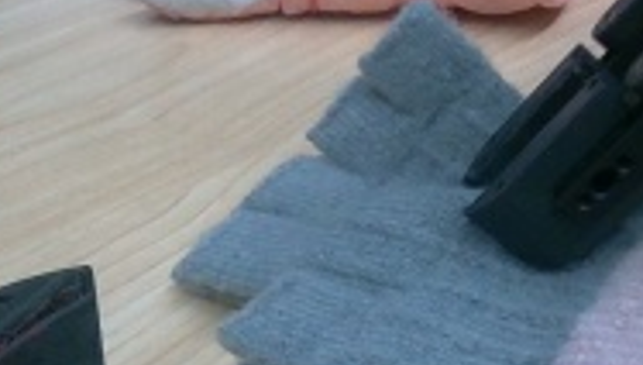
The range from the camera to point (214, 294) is 18.9 centimeters.
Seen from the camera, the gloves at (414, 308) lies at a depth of 14.4 centimeters.
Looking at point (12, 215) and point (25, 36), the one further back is point (25, 36).
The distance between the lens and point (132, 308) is 19.4 centimeters.
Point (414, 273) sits 15.5 centimeters from the camera.
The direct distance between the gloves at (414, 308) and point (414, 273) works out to 1.3 centimeters.
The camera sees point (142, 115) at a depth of 28.2 centimeters.
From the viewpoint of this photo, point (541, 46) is 29.3 centimeters away.
